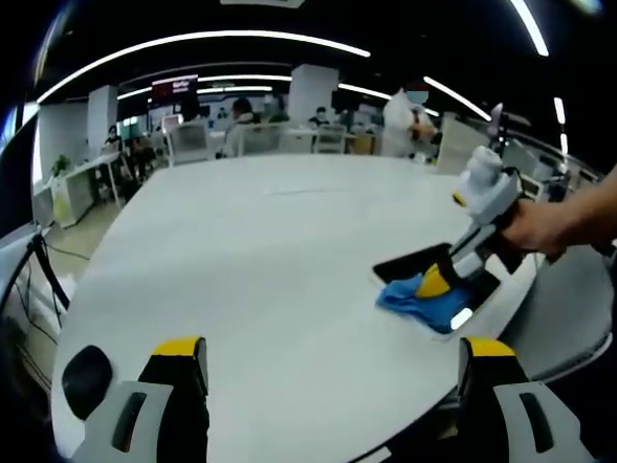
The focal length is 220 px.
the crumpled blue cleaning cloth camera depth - 24.6 cm.
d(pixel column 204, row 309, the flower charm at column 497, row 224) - Not in frame.
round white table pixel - column 263, row 257
